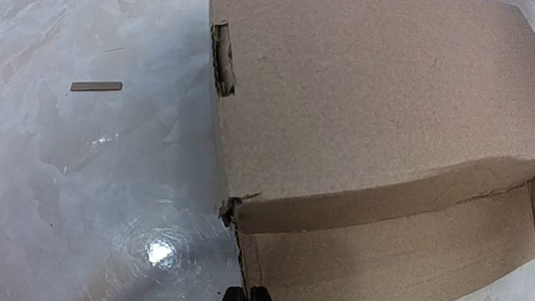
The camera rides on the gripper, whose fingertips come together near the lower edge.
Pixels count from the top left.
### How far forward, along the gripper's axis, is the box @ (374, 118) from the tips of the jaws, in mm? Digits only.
24

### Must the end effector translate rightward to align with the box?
yes

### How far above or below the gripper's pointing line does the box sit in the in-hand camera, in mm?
up 51

